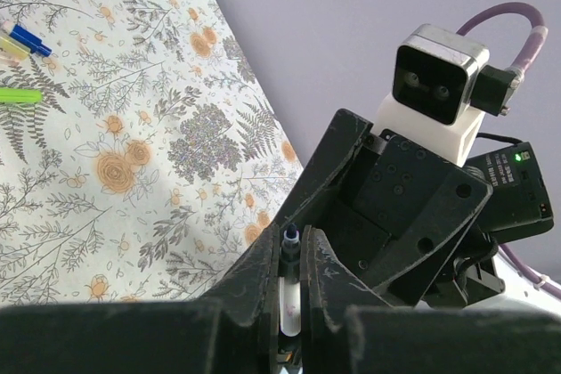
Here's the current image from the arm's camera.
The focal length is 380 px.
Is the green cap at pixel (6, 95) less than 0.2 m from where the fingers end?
no
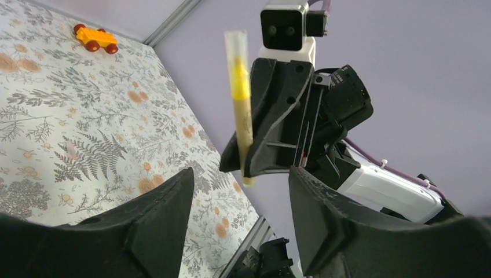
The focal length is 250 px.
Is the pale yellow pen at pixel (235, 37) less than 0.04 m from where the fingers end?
no
